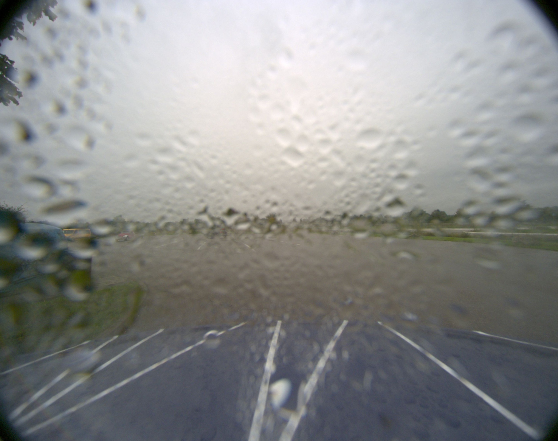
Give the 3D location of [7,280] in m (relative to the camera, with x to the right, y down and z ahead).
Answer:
(-5.92, 1.25, 4.25)

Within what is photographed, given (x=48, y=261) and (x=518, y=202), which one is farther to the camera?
(x=518, y=202)

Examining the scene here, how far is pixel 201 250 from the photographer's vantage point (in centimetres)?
1424

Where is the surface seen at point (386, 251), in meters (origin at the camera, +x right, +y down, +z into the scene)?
(5.74, 1.53, 10.54)

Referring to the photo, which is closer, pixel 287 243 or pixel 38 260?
pixel 38 260

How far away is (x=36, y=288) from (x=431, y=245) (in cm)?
1641

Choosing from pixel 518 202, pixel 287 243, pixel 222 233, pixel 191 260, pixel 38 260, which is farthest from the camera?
pixel 518 202

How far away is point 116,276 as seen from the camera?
7.07m

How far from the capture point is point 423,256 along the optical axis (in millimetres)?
8571

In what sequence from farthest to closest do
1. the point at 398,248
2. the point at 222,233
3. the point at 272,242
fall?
the point at 222,233 → the point at 272,242 → the point at 398,248

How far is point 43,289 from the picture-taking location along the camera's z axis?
471cm

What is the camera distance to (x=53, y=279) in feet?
15.7

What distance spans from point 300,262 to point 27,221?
1170 cm

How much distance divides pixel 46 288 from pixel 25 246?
1.09 m

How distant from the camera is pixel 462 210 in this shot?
6572cm

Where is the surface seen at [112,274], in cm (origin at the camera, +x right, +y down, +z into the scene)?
(-618, 191, 725)

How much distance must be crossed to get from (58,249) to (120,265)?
4653mm

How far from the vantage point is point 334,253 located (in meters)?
10.7

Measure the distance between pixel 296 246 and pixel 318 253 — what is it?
3.92m

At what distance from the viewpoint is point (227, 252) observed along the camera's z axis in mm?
12539

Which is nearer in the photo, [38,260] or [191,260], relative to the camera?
[38,260]

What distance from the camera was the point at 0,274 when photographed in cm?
421

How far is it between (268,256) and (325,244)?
20.6ft
